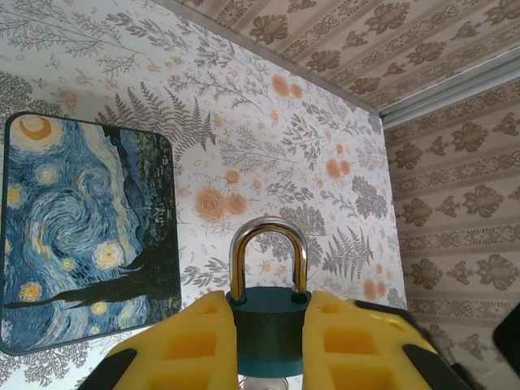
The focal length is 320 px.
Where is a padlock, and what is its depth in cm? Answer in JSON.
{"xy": [268, 313], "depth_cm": 8.4}
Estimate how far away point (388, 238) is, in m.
0.705
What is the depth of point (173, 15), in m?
0.443
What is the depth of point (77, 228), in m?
0.246
